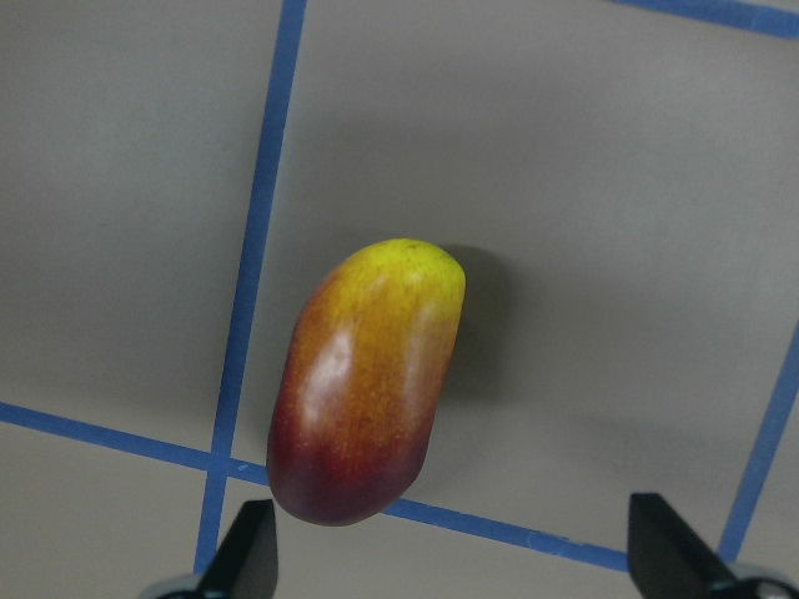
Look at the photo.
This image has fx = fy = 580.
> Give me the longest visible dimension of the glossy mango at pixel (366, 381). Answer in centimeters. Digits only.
11.2
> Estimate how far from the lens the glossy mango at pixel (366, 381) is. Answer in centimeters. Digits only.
20.1
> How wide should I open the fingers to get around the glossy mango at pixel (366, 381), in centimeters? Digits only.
5.8
